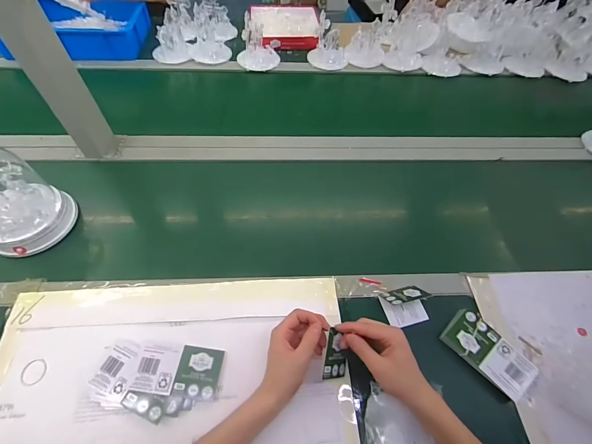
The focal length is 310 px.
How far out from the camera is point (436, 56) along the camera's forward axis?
3.172ft

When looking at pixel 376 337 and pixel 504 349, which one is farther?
pixel 504 349

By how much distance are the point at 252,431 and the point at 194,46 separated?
3.321ft

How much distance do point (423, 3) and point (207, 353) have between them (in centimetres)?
131.4

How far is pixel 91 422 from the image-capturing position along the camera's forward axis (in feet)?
1.407

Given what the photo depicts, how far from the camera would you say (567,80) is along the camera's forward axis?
0.955 metres

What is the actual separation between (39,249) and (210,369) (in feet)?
1.362

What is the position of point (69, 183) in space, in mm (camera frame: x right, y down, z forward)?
(-525, -90, 707)

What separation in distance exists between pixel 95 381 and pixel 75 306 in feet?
0.452

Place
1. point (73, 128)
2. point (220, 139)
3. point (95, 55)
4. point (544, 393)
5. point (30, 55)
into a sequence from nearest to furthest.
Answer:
point (544, 393) < point (30, 55) < point (73, 128) < point (220, 139) < point (95, 55)

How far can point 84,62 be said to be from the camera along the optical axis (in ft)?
2.961

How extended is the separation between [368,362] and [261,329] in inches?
6.82

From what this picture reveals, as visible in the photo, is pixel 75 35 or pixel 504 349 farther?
pixel 75 35

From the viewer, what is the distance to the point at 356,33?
0.920 m

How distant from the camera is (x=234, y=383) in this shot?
46.1 centimetres

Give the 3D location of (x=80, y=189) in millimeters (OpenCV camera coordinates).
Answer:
(-515, -78, 730)

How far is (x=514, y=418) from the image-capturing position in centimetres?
45.3

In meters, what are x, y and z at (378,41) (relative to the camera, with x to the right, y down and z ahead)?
(0.253, -0.557, 0.945)

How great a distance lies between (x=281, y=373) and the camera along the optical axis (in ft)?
1.387

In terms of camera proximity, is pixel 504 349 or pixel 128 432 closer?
pixel 128 432

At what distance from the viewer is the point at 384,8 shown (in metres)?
1.039

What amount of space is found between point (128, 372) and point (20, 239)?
0.337 m

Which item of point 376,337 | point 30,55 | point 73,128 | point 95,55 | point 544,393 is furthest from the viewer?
point 95,55
